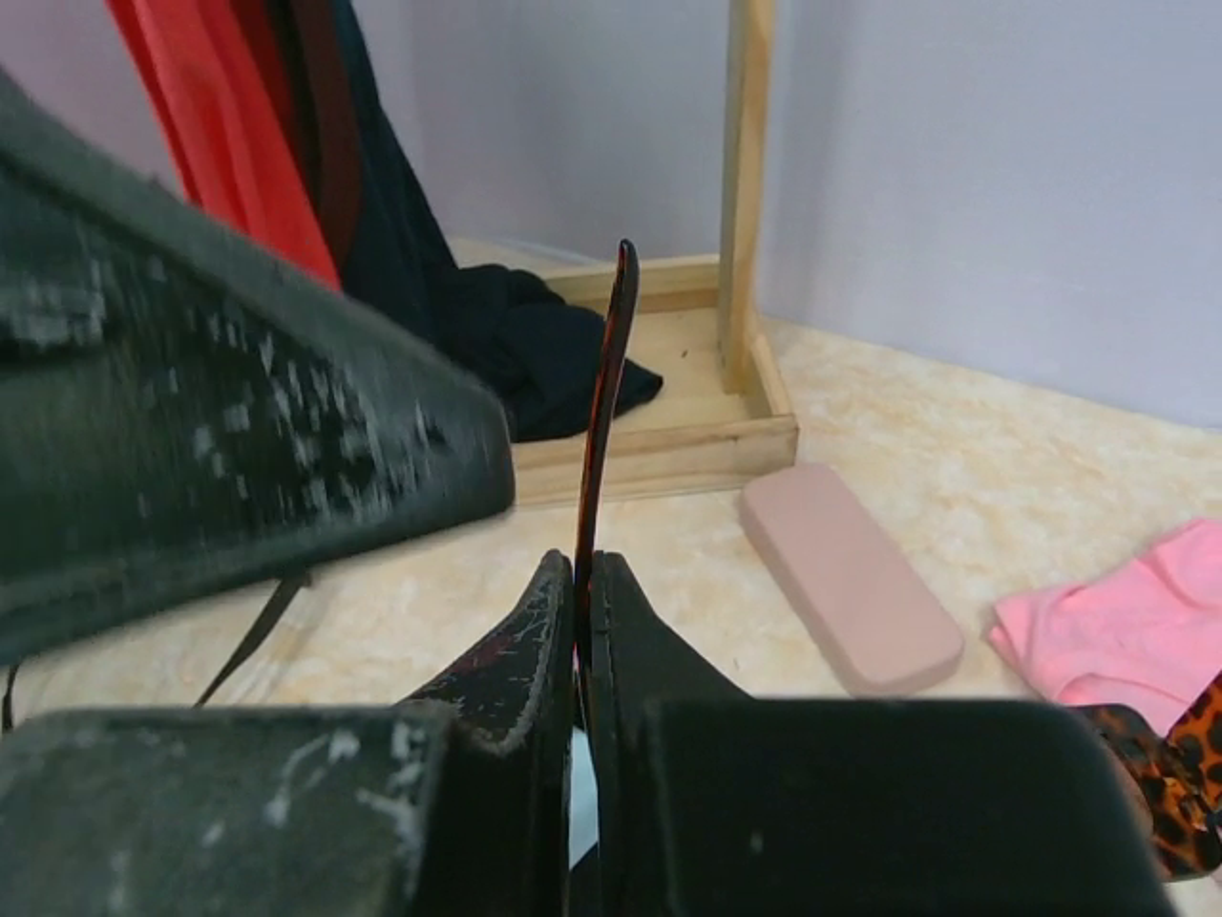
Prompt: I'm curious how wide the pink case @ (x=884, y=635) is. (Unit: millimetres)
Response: 75 mm

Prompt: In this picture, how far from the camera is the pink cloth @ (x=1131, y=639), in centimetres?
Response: 42.0 cm

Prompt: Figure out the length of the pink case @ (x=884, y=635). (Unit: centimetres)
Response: 16.1 cm

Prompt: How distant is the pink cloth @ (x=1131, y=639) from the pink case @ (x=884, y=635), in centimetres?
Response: 14.1 cm

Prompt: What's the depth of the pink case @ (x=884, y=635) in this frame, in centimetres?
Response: 42.0 cm

